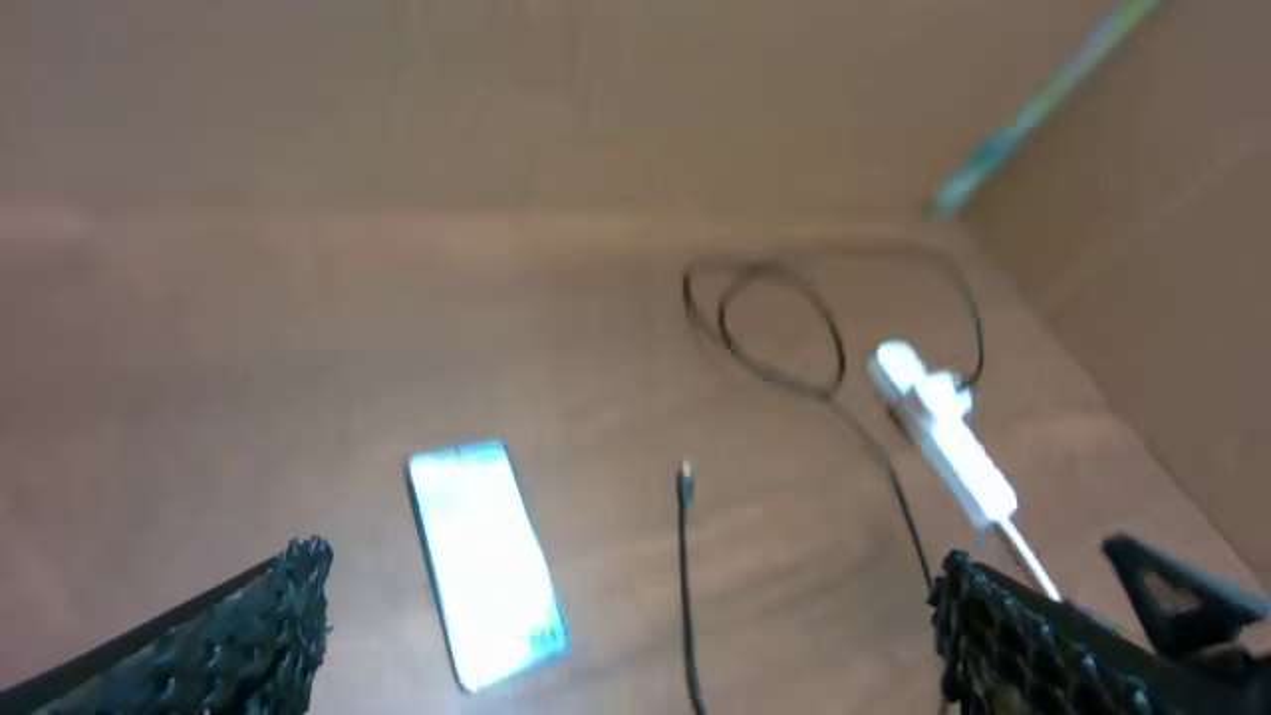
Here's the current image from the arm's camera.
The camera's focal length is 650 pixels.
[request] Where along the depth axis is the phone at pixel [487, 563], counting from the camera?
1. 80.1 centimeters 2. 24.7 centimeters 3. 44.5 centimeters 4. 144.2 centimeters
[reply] 3
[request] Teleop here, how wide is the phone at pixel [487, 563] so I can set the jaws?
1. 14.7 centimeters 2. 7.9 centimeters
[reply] 2
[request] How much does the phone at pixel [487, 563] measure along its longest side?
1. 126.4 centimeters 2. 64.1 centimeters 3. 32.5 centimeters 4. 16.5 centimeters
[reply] 4
